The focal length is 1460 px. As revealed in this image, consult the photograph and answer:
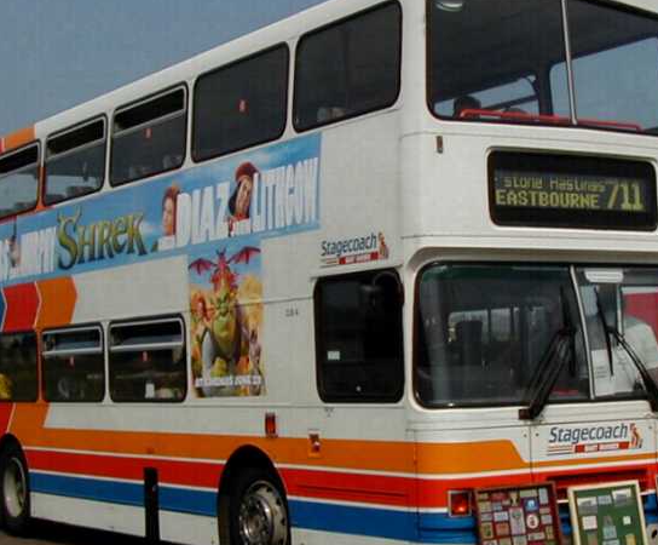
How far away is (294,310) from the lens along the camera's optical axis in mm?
11061

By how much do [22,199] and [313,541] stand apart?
6.82 m

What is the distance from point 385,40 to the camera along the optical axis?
403 inches

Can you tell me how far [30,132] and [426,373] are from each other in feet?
25.6

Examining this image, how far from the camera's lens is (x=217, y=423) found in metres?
12.1

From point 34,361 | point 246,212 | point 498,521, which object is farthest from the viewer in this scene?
point 34,361

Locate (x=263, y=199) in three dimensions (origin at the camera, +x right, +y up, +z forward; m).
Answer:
(-0.52, 0.58, 11.57)

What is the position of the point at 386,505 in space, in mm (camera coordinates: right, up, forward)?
(392, -1588, 9907)

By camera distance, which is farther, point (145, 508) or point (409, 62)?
point (145, 508)

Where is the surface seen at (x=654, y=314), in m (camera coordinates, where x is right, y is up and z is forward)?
(2.39, -0.31, 10.66)

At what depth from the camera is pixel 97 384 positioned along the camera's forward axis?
14.2 metres

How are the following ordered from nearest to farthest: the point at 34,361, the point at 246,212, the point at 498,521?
1. the point at 498,521
2. the point at 246,212
3. the point at 34,361

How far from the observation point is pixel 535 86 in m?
10.5

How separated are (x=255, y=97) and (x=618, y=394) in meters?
3.84

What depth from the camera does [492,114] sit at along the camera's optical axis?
10.1 meters

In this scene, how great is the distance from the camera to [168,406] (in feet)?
42.2

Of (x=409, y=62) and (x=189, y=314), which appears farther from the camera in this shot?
(x=189, y=314)

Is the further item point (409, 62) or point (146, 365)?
point (146, 365)

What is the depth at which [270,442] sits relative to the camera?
37.1 feet

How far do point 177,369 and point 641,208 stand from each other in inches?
174

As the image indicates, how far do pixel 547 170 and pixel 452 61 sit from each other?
3.28ft

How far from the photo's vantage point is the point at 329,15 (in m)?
11.0

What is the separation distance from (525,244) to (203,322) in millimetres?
3486
